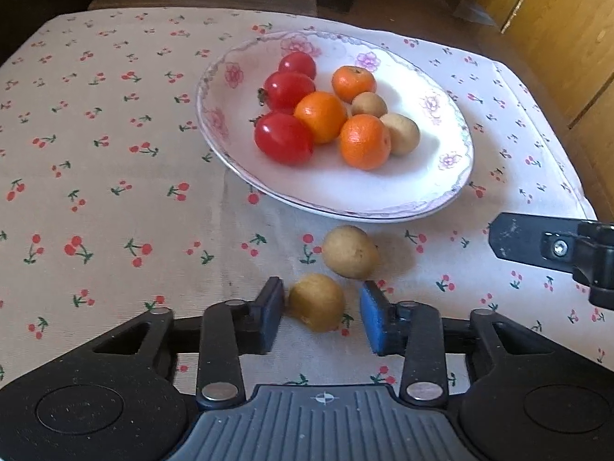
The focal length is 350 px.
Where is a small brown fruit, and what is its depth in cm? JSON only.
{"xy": [317, 302], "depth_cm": 15.5}
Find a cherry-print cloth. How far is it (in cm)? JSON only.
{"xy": [93, 181], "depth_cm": 17.6}
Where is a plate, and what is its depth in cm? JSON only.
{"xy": [418, 191], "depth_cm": 21.1}
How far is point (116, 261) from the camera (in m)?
0.157
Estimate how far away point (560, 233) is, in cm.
10.1
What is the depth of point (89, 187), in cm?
17.3
